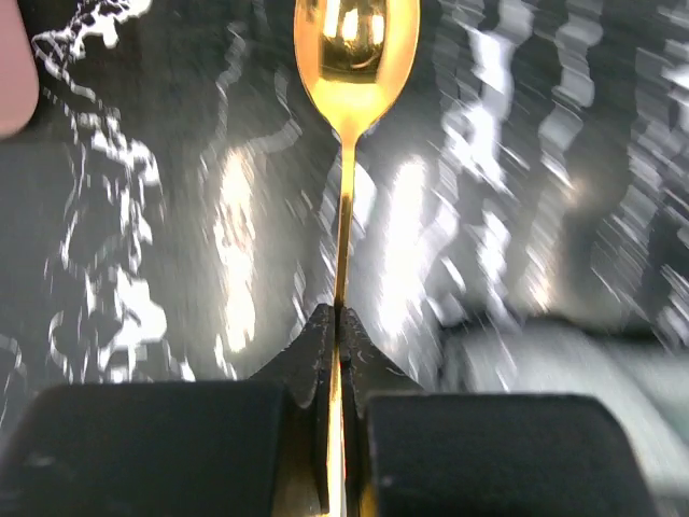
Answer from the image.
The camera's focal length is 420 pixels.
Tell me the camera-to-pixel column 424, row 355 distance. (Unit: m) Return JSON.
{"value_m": 0.231}
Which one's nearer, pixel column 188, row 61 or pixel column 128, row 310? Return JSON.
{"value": "pixel column 188, row 61"}
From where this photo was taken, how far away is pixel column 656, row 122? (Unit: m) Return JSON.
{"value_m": 0.190}
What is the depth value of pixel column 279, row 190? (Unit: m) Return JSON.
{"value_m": 0.197}
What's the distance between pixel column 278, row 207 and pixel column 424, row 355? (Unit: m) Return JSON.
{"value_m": 0.113}
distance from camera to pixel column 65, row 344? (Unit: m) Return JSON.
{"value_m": 0.223}
